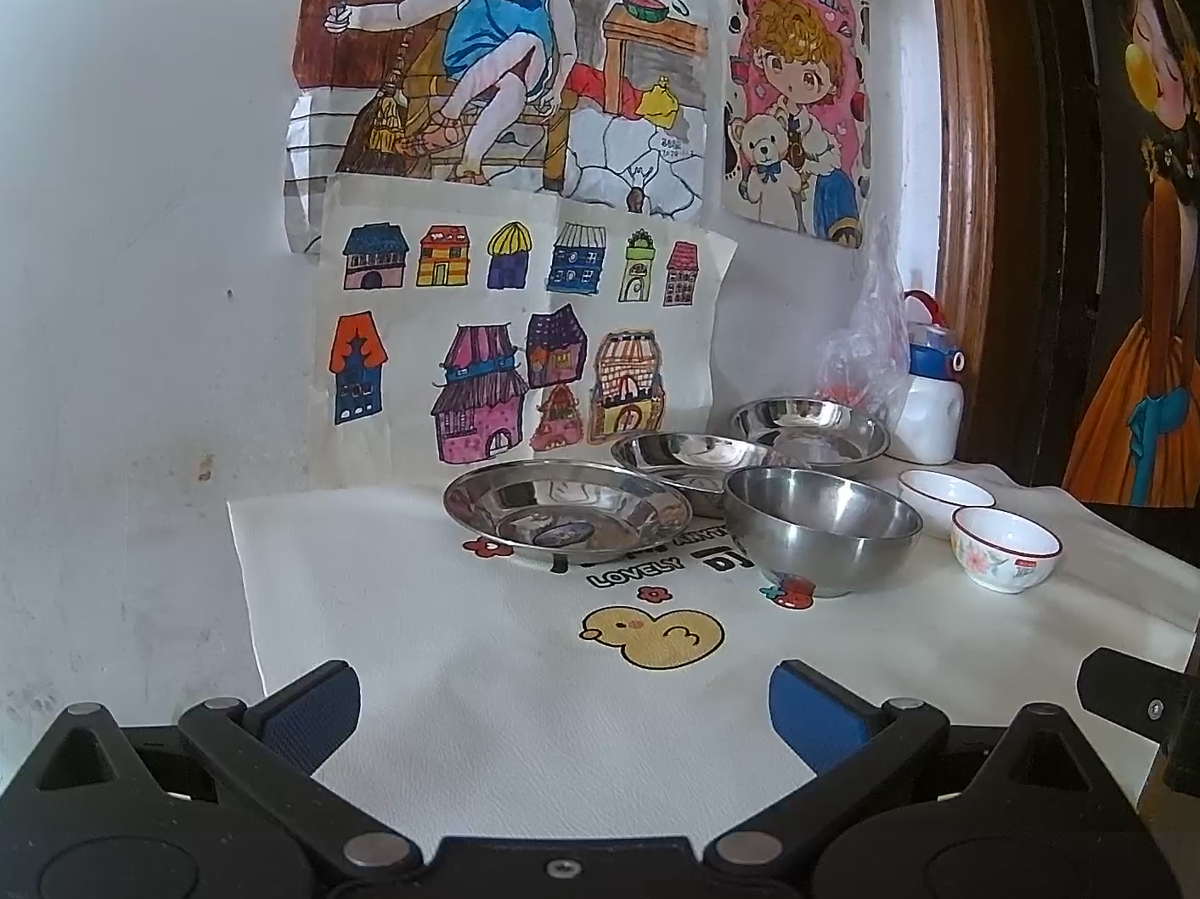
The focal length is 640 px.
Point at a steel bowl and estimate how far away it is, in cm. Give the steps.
Position in the image: (578, 508)
Opposite edges: (443, 505), (692, 514)
Size in pixels = √((692 − 443)² + (514 − 505)²) = 249 px
True size ≈ 16.1 cm
Distance from the camera = focal length × true size / size in pixels = 640 × 16.1 / 249 = 41.4 cm
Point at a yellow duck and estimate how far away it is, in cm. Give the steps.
Position in the image: (677, 639)
Opposite edges: (580, 634), (721, 643)
Size in pixels = √((721 − 580)² + (643 − 634)²) = 141 px
True size ≈ 7.1 cm
Distance from the camera = focal length × true size / size in pixels = 640 × 7.1 / 141 = 32.2 cm
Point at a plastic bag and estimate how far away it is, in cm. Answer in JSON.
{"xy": [865, 359], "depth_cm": 62.1}
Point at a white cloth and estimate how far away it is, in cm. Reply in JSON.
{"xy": [498, 723], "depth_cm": 24.2}
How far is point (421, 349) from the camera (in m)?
0.465
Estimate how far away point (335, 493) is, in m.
0.456
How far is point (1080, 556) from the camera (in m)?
0.418
